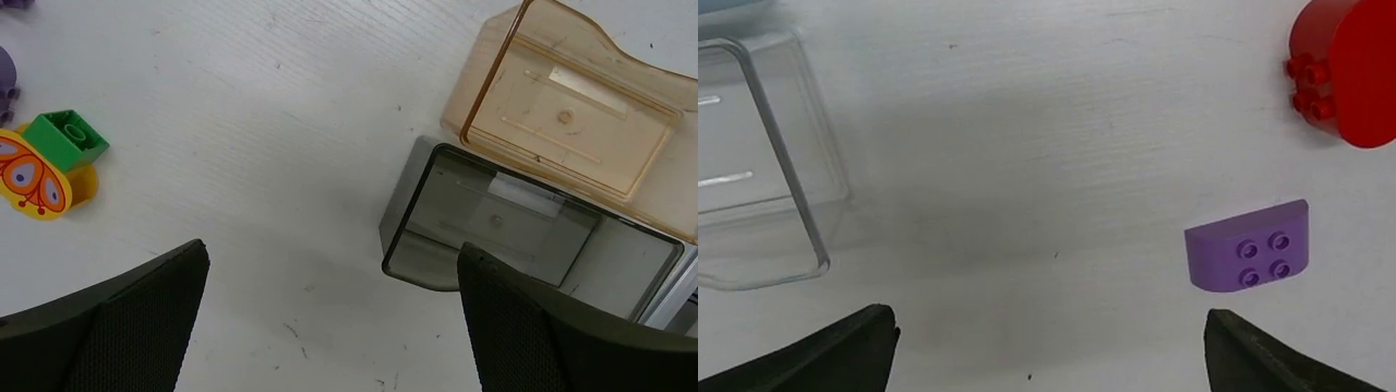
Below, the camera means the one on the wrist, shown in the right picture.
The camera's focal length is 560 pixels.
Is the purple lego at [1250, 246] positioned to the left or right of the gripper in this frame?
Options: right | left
right
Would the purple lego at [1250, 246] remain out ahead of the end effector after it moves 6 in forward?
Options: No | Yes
No
